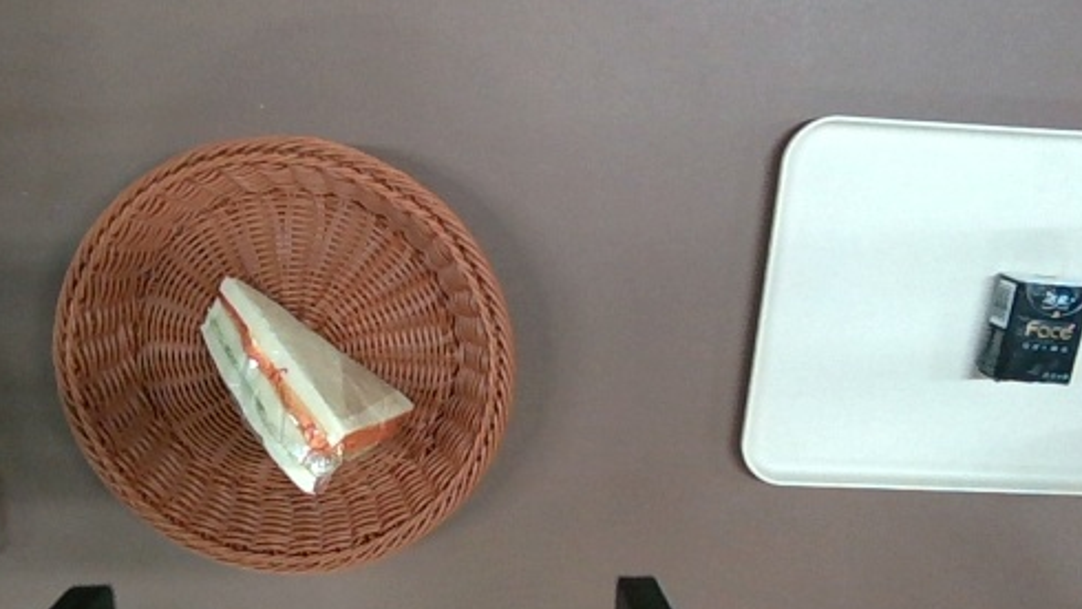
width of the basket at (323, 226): 29.1 centimetres
